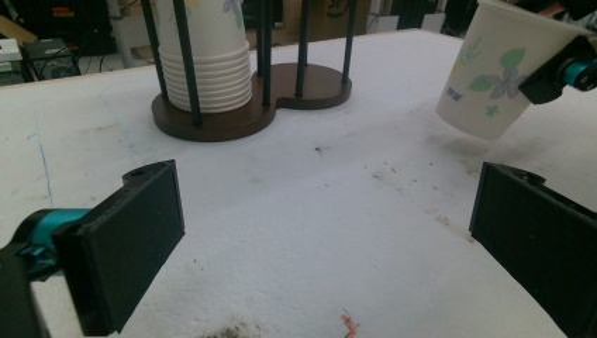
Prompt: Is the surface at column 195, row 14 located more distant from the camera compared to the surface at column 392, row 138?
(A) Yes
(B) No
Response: B

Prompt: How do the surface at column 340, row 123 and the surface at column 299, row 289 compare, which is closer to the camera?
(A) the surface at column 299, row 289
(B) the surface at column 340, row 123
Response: A

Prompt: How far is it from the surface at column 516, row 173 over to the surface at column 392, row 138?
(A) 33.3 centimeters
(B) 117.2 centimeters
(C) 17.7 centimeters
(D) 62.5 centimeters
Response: C

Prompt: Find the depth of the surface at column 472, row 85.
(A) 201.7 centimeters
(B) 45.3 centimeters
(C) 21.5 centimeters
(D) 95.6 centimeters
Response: C

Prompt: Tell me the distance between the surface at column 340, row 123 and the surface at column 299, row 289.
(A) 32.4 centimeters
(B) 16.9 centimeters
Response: B

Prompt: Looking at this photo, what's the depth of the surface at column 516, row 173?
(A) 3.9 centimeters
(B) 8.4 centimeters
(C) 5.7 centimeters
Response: B

